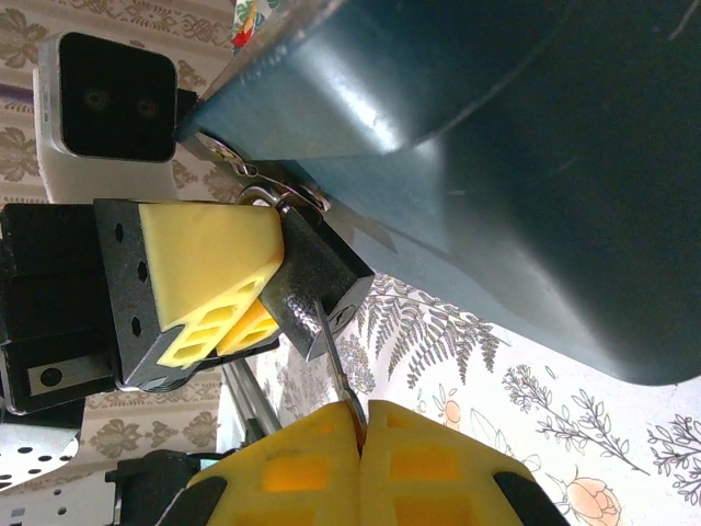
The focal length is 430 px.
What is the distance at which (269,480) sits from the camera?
6.8 cm

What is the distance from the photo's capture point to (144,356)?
119 mm

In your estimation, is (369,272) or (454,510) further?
(369,272)

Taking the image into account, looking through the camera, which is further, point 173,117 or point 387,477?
point 173,117

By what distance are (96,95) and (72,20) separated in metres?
0.54

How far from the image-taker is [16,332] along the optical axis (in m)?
0.13

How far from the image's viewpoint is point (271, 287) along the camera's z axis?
0.12 metres

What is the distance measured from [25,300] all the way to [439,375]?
17.6 centimetres

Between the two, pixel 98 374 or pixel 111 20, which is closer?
pixel 98 374

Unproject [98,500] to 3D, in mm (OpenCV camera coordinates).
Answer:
(-214, 199, 354)

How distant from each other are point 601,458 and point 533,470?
0.03m

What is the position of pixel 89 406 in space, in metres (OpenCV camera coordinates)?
(-0.404, 0.219, 0.647)

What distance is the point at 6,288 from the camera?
0.429 ft

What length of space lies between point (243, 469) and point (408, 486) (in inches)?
0.99

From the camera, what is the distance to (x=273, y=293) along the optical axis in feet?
0.39

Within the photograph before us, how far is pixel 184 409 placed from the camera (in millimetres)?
711

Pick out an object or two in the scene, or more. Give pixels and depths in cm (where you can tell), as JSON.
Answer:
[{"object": "key", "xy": [338, 368]}, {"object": "padlock", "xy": [313, 275], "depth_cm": 10.8}, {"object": "tin", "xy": [526, 164]}]

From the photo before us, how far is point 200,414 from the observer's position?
72.5 centimetres
